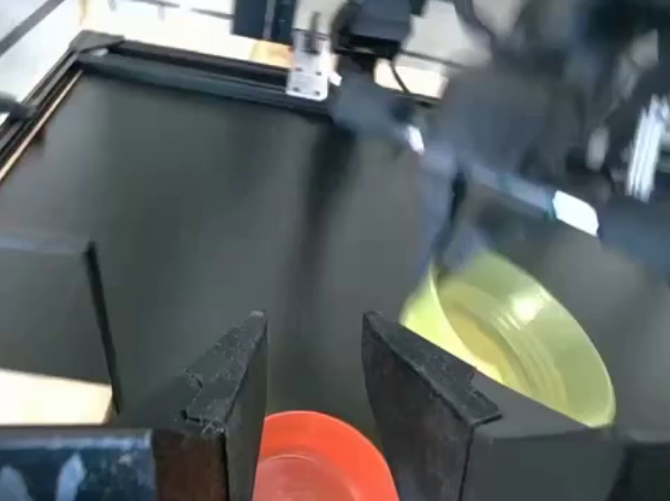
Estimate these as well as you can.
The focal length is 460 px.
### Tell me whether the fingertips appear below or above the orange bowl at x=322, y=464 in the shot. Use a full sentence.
In the shot, the fingertips are above the orange bowl at x=322, y=464.

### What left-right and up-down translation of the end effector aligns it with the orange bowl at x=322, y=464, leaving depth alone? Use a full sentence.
In the plane at right angles to the fingers, the tool must move to align with the orange bowl at x=322, y=464 by 2.3 cm to the right and 19.6 cm down.

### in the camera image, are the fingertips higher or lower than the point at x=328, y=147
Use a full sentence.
The fingertips are lower in the camera image.

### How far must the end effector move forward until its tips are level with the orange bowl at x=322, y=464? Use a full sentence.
Along where the gripper points, the separation between its tips and the orange bowl at x=322, y=464 is 15.4 cm.

